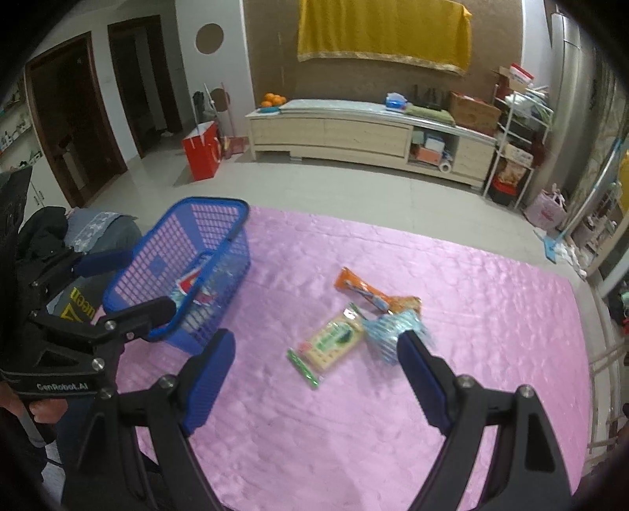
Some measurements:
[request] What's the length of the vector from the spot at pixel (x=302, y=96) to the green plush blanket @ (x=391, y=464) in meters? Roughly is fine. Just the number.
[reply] Not in the image.
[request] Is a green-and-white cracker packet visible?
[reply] Yes.
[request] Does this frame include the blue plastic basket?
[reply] Yes.
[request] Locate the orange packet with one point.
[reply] (x=366, y=293)
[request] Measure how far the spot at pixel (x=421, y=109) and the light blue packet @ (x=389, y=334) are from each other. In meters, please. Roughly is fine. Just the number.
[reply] 1.39
